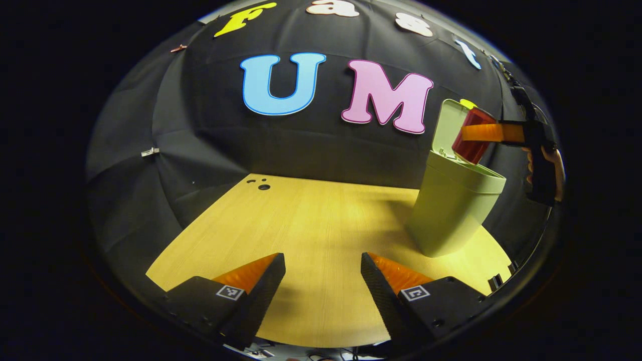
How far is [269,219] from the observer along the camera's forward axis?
18.41 inches

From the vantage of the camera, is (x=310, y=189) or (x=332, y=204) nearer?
(x=332, y=204)

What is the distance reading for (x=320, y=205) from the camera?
0.565 metres

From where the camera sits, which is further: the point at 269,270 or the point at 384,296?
the point at 269,270

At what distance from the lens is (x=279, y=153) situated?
2.144 feet

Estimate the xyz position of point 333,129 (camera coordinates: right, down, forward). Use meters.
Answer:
(0.045, -0.244, 0.585)

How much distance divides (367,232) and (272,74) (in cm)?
71.9

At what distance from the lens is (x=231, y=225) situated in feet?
1.348

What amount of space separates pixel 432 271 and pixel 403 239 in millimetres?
153

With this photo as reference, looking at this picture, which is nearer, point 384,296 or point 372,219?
point 384,296

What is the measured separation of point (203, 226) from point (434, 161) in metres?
0.684

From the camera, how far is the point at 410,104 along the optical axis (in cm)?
49.6

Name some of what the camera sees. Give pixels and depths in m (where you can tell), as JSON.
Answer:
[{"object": "can", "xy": [473, 152]}, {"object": "wooden desktop", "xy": [310, 226], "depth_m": 0.459}]

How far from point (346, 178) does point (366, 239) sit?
360 millimetres

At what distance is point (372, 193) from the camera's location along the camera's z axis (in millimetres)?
684

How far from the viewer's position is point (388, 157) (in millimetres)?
638

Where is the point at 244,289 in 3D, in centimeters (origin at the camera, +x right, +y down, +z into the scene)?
(-5.2, 8.0, 7.7)

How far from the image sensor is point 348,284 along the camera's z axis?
0.275m
